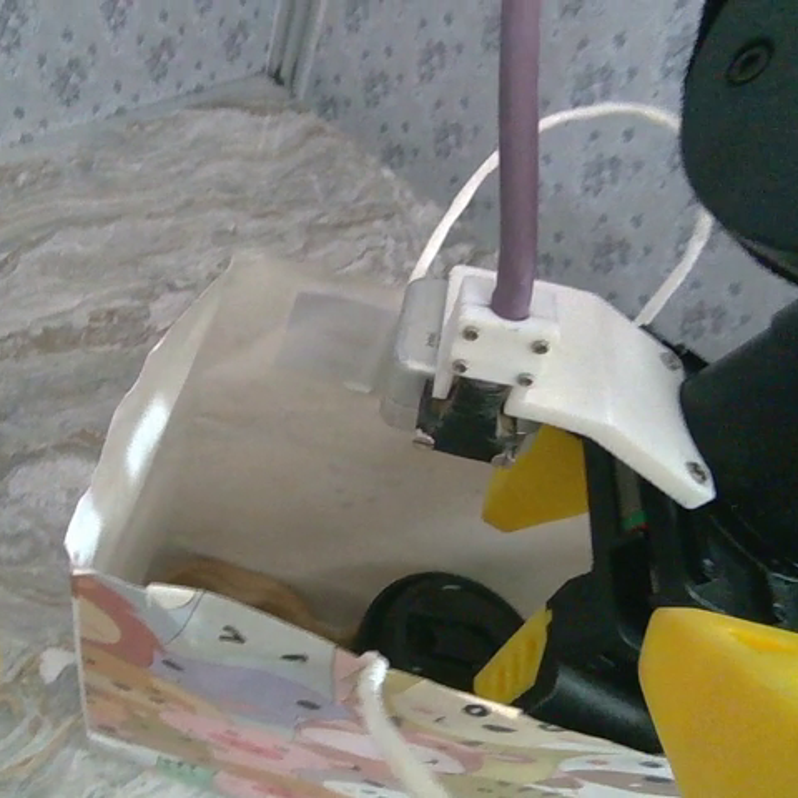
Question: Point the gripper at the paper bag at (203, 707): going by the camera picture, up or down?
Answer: down

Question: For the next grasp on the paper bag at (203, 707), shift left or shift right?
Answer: left

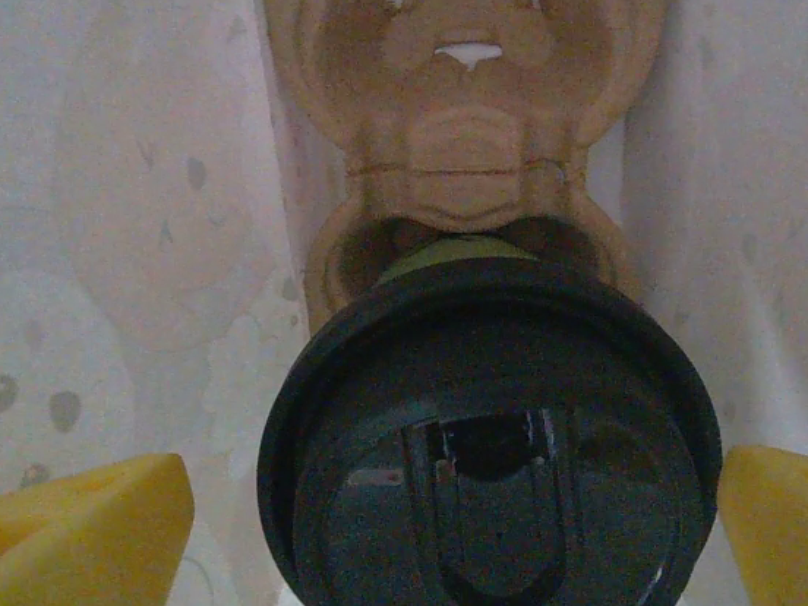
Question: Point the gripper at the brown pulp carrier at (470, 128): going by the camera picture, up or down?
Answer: up

